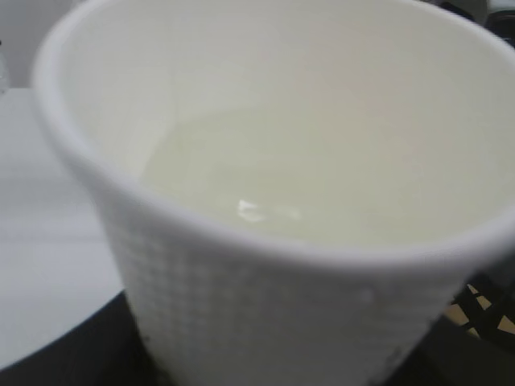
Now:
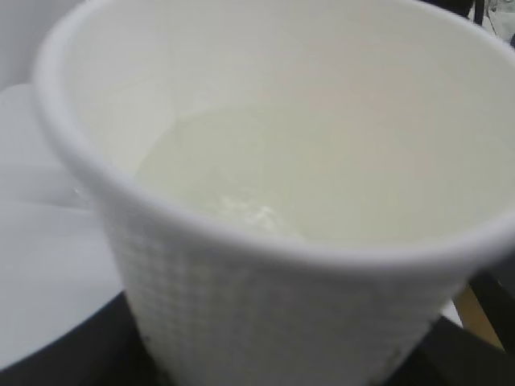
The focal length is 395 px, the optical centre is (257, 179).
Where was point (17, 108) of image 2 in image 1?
out of view
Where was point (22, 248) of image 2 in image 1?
out of view
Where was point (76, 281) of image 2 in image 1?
[16, 291]
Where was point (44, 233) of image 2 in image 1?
out of view
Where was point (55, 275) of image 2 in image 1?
out of view
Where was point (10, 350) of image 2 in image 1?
out of view
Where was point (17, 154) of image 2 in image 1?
out of view
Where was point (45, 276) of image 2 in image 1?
out of view
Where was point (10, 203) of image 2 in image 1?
out of view
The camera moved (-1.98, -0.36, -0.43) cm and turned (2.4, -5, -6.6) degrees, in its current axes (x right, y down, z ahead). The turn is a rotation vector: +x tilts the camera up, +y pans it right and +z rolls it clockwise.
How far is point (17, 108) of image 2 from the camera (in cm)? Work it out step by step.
In image 1: out of view, so can't triangulate
Depth by eye ~ 55.0 cm
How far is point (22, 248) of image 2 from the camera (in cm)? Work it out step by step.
In image 1: out of view, so can't triangulate
Depth by eye ~ 34.5 cm
